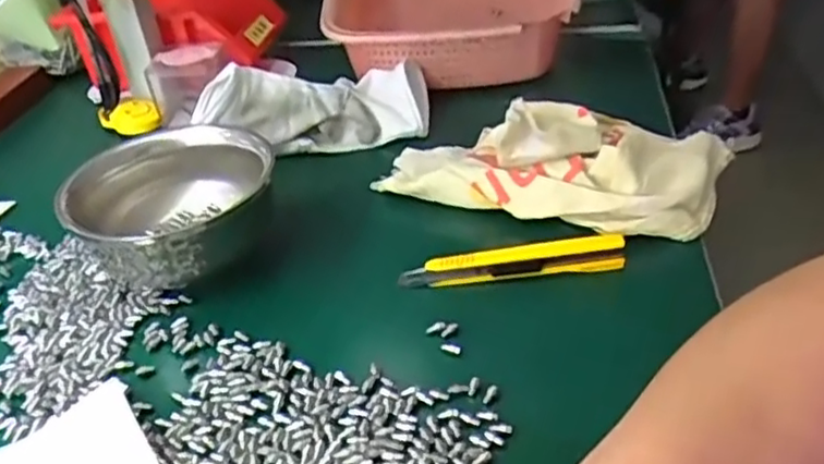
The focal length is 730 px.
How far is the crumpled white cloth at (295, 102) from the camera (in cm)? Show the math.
Endpoints: (193, 110), (429, 107)
Real span ≈ 18.9 cm
Apparent span = √((429 - 193)² + (110 - 107)²) = 236 px
Distance from the camera = focal length · real span / apparent span = 730 · 18.9 / 236 = 58.5 cm
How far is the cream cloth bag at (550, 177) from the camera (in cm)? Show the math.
Endpoints: (402, 152), (715, 211)
Real span ≈ 21.0 cm
Apparent span = √((715 - 402)² + (211 - 152)²) = 319 px
Distance from the camera = focal length · real span / apparent span = 730 · 21.0 / 319 = 48.1 cm
